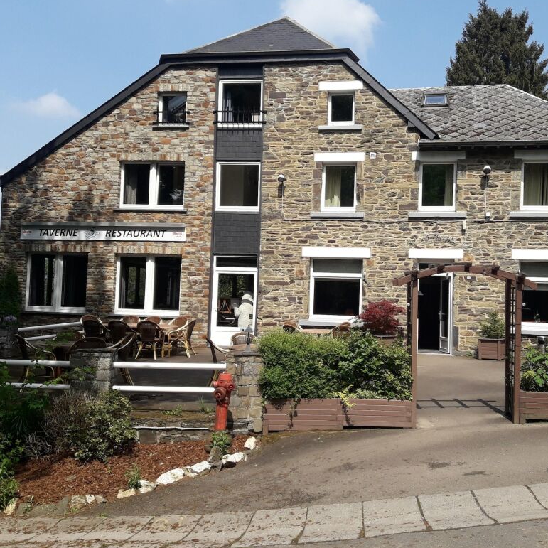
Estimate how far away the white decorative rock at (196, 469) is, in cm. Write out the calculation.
Opposite edges: (184, 474), (210, 465)
True size: about 34.8 cm
Size in pixels = sqrt((210 - 184)^2 + (474 - 465)^2) = 28 px
Focal length: about 670 px
Distance = focal length * true size / size in pixels = 670 * 34.8 / 28 = 832.7 cm
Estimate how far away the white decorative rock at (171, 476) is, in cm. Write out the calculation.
Opposite edges: (155, 483), (184, 472)
True size: about 38.4 cm
Size in pixels = sqrt((184 - 155)^2 + (483 - 472)^2) = 31 px
Distance = focal length * true size / size in pixels = 670 * 38.4 / 31 = 829.9 cm
